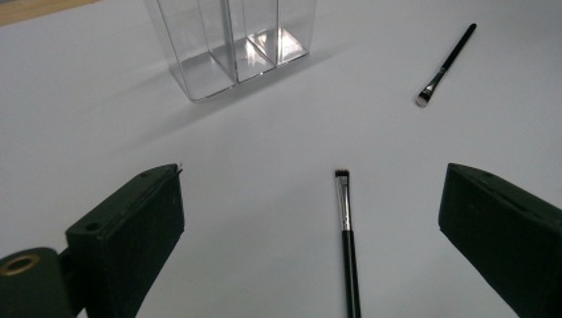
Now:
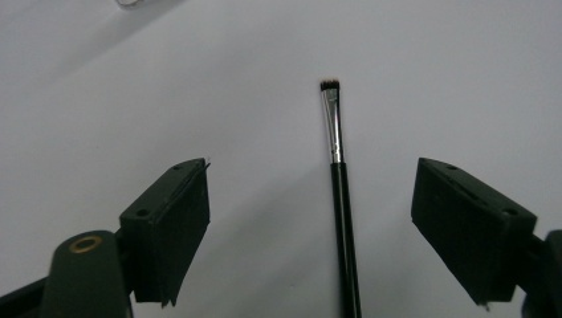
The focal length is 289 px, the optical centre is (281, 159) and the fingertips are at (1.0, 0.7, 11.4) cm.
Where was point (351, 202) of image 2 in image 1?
[358, 265]
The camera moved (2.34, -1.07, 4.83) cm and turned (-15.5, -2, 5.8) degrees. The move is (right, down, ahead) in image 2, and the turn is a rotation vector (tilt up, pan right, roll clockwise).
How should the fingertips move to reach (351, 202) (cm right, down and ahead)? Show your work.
Same point in image 1: (358, 265)
Lens distortion: small, but the parallax is too slight for a reliable depth
Depth ≈ 13.5 cm
Right of the camera = (x - centre x) * depth / focal length = (351 - 281) * 13.5 / 289 = 3.3 cm
Down from the camera = (y - centre y) * depth / focal length = (202 - 159) * 13.5 / 289 = 2.0 cm
Offset = (right, down, depth) - fingertips = (3.3, 2.0, 13.5) - (1.0, 0.7, 11.4) = (2.3, 1.3, 2.1) cm
If I closed now, would that point be between the fingertips? no
